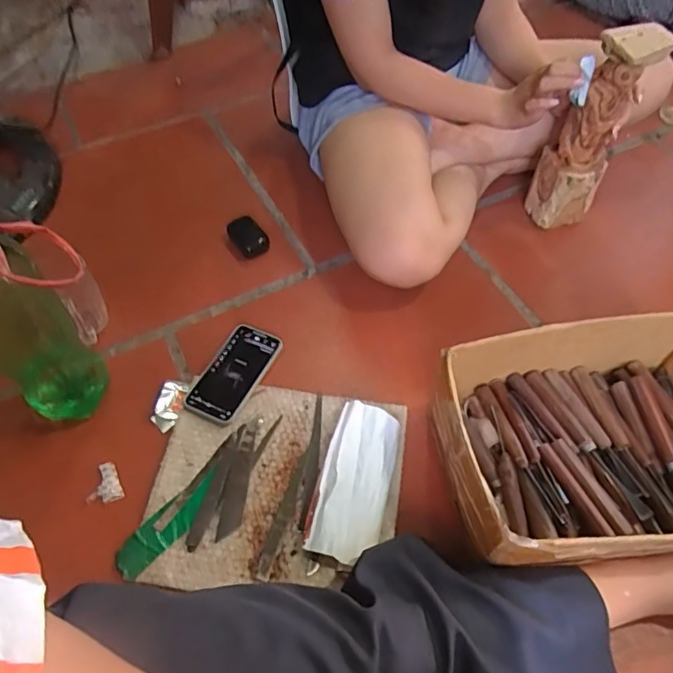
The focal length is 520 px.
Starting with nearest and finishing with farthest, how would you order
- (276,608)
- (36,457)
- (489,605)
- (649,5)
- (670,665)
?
(276,608)
(489,605)
(670,665)
(36,457)
(649,5)

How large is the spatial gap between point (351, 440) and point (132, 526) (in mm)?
286

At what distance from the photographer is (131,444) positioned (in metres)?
0.672

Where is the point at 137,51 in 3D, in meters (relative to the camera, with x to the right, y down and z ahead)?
(-0.421, -0.591, 1.116)

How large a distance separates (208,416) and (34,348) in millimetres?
227

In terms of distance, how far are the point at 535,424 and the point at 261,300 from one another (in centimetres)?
43.5

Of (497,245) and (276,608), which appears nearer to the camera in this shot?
(276,608)

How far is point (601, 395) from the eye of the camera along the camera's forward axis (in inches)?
25.61

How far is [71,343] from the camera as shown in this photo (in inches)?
25.55

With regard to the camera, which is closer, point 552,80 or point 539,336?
point 539,336

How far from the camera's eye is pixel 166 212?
0.864 m

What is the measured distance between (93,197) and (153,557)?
573 millimetres

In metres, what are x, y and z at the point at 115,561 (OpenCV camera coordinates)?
(-0.260, 0.266, 0.592)

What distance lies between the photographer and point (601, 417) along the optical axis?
2.053ft

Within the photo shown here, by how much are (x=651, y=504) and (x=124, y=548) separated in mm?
603

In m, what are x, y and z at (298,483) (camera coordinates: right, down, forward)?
(-0.049, 0.189, 0.648)

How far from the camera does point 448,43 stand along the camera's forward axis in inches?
36.29

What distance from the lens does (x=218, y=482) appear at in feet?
2.121

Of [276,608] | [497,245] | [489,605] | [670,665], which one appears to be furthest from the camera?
[497,245]

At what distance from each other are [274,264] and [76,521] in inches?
18.42

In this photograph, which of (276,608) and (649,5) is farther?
(649,5)

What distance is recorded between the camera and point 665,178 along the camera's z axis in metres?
0.985

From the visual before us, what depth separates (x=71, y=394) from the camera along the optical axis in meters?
0.682
